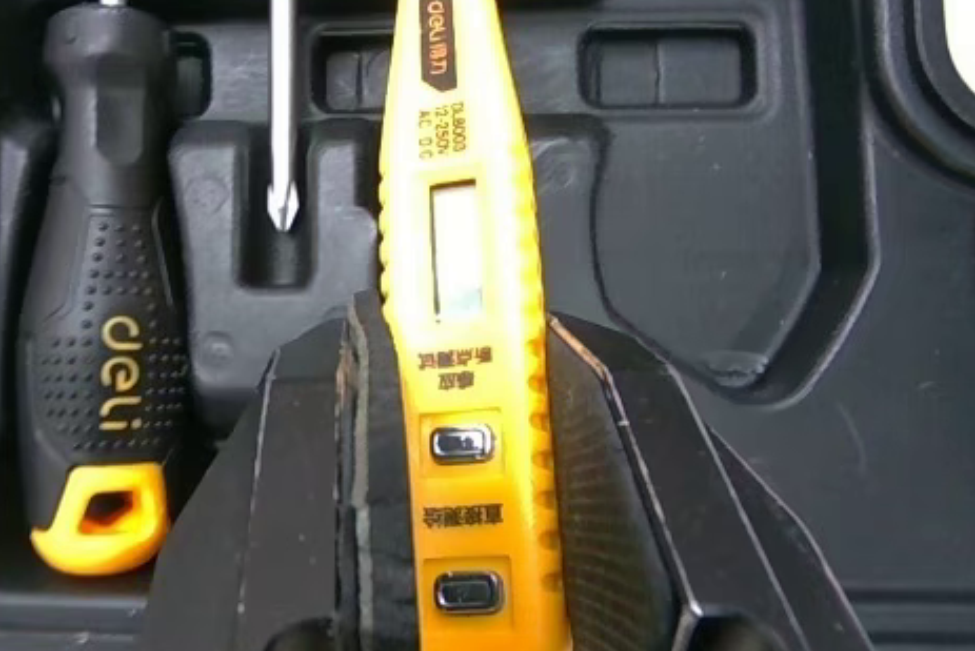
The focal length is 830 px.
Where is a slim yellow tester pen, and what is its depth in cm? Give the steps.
Location: (453, 171)
Opposite edges: (377, 246), (538, 234)
Span in the image = √((538 − 377)² + (246 − 234)²) = 161 px
True span ≈ 2.0 cm
Depth = focal length × true span / span in the image = 830 × 2.0 / 161 = 10.3 cm
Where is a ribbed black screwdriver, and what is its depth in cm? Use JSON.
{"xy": [108, 319], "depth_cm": 12.5}
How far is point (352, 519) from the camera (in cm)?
6.4
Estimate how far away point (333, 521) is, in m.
0.061
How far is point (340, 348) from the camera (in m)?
0.082
